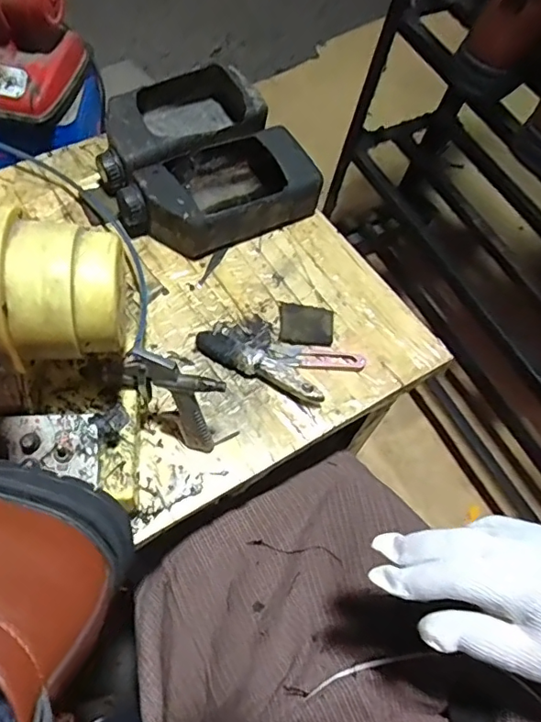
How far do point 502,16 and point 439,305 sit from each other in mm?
650

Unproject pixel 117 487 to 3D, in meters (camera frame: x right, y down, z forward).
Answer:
(-0.128, 0.107, 0.428)

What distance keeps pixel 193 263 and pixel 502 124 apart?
450mm

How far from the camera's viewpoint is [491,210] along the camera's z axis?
1162mm

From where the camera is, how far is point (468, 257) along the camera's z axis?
977 millimetres

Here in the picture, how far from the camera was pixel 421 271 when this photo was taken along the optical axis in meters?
1.27

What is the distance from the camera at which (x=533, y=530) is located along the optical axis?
35.8 cm

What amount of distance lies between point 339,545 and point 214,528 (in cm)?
12.9

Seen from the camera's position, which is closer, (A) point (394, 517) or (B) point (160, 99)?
(A) point (394, 517)

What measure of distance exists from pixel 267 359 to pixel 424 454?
674 millimetres

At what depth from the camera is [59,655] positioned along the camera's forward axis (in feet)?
0.67

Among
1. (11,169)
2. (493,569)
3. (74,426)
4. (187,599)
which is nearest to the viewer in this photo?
(493,569)

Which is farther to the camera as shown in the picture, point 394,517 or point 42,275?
point 394,517

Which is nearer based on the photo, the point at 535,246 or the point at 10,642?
the point at 10,642

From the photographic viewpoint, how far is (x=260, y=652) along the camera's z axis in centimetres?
46.7

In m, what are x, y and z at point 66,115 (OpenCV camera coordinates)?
(-0.368, -0.439, 0.944)

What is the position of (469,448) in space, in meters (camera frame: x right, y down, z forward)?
(0.393, 0.177, 1.095)

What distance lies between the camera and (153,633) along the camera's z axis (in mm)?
542

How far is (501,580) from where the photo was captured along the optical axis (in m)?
0.33

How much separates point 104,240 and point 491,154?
0.92 m

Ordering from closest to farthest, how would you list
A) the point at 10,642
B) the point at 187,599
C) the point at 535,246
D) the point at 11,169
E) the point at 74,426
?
the point at 10,642
the point at 74,426
the point at 187,599
the point at 11,169
the point at 535,246

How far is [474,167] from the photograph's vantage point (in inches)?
43.88

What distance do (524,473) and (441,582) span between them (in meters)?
0.85
